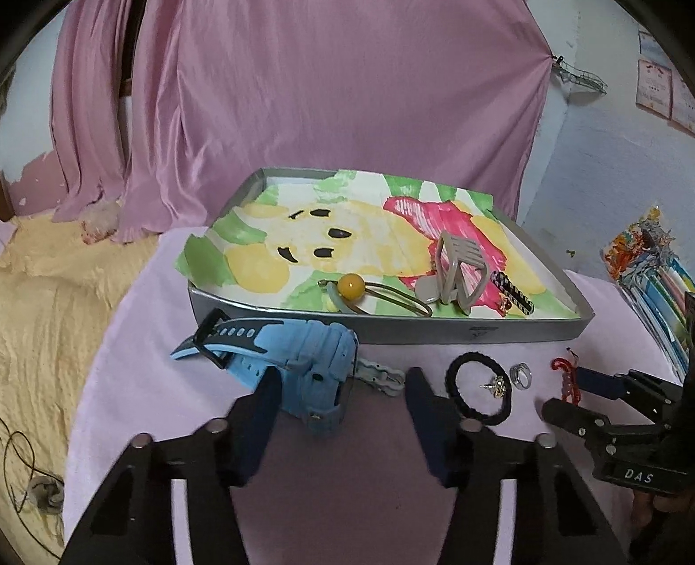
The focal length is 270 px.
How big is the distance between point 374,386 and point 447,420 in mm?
72

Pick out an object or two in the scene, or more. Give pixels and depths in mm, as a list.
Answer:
- pink cloth (348, 505): 93 mm
- blue watch (304, 363): 95 mm

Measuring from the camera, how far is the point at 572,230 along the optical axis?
3.022ft

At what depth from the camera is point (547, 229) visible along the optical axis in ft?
3.529

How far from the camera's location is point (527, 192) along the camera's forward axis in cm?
110.9

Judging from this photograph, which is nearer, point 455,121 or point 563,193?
point 455,121

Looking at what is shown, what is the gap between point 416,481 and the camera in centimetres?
10.5

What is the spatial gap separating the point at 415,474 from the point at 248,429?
92 millimetres

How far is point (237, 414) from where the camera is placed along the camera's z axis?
0.247 ft

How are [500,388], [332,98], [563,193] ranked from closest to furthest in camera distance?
1. [500,388]
2. [332,98]
3. [563,193]

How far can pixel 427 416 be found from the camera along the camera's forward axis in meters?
0.083

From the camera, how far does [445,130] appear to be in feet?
2.755

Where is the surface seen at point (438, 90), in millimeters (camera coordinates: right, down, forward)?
(319, -685, 751)

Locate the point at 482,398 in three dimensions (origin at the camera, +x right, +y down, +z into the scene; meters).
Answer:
(0.087, 0.073, 0.148)

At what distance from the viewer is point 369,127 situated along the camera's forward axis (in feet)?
2.676

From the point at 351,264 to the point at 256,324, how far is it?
0.127 m

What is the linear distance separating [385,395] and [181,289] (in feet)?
0.534

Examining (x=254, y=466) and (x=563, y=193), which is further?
(x=563, y=193)
